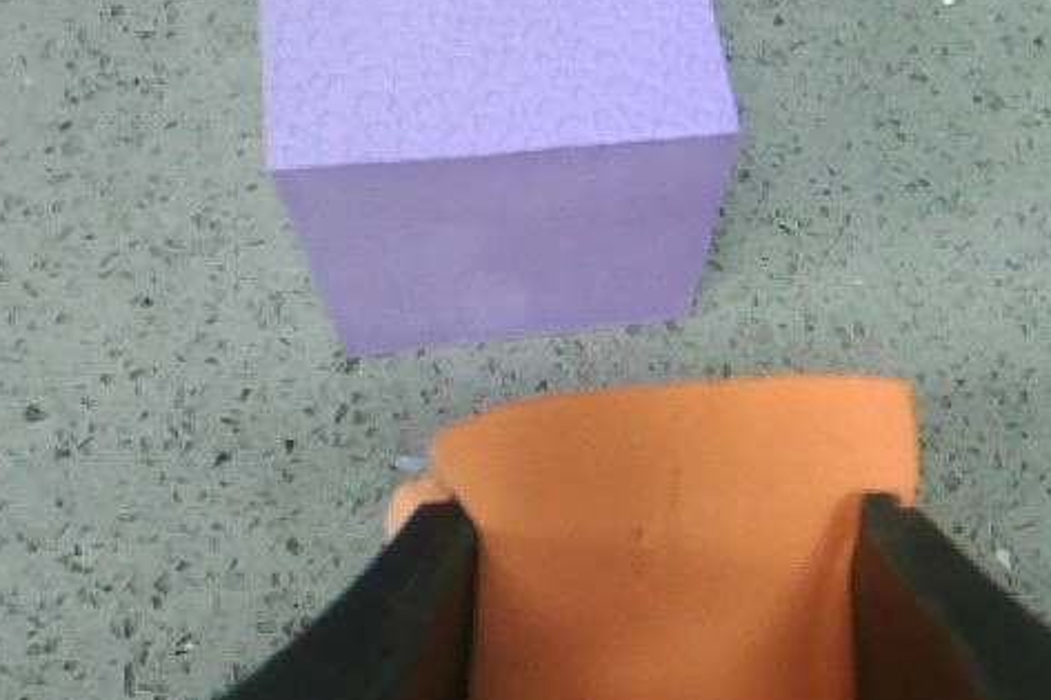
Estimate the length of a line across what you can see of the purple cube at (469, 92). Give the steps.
Actual span ≈ 5.9 cm
Edge pixels: (267, 102), (727, 81)
Span in pixels = √((727 − 267)² + (102 − 81)²) = 460 px
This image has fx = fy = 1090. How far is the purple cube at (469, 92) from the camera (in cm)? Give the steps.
Depth = focal length × actual span ÷ span in pixels = 1090 × 5.9 ÷ 460 = 14.0 cm
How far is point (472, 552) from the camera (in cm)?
11.2
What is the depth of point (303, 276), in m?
0.20
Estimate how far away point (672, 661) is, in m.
0.11
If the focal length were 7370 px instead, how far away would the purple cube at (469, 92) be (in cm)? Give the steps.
Depth = focal length × actual span ÷ span in pixels = 7370 × 5.9 ÷ 460 = 94.5 cm
